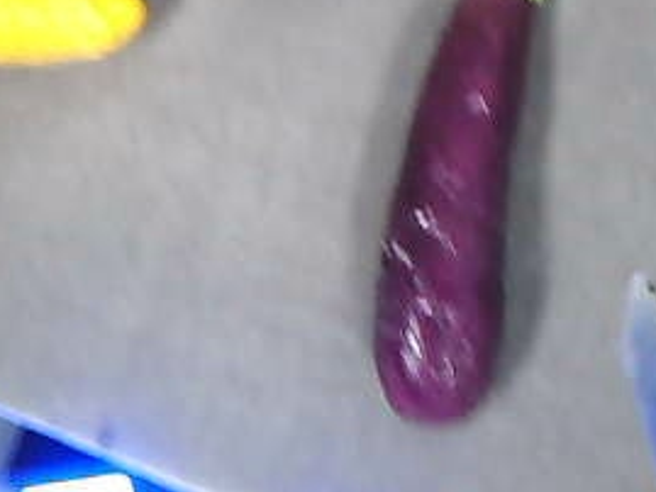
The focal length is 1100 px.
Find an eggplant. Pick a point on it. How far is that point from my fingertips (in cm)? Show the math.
Where the fingertips would meet: at (272, 365), depth ≈ 12.3 cm
Eggplant: at (442, 264), depth ≈ 33.3 cm
Forward = object depth - fingertip depth = 33.3 - 12.3 = 21.0 cm
Right of the fingertips ≈ 5.3 cm
Down from the fingertips ≈ 2.0 cm
Total distance = √(forward² + right² + down²) = √(21.0² + 5.3² + 2.0²) = 21.8 cm
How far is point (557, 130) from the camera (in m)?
0.369
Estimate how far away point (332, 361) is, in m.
0.379
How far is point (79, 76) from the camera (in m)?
0.426
